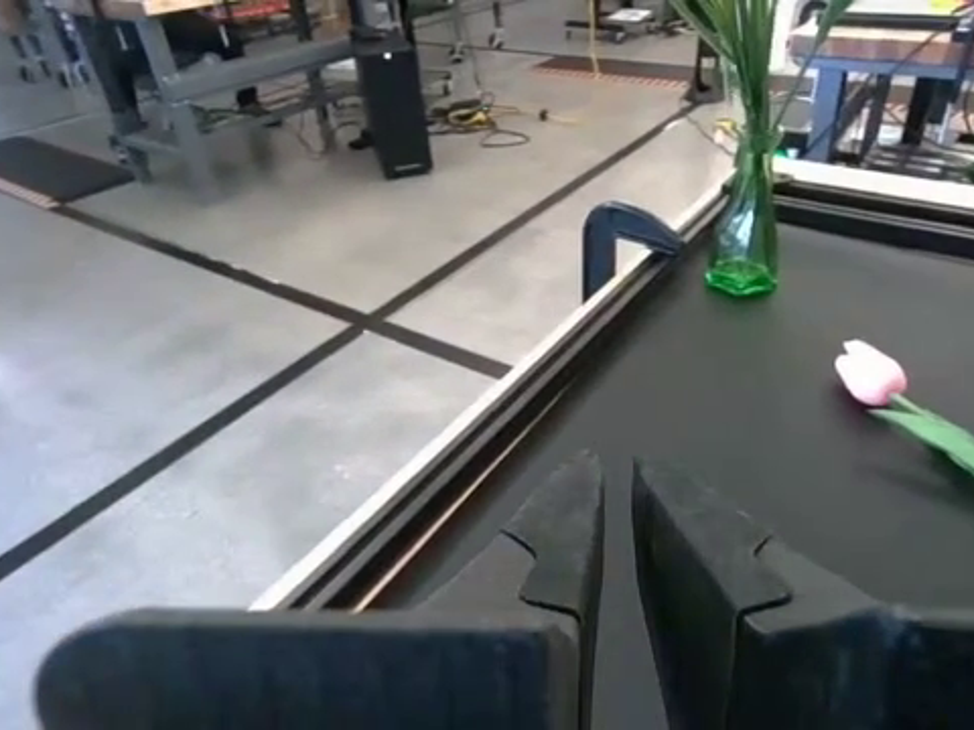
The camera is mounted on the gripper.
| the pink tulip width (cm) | 4.3 |
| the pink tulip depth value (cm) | 41.1 |
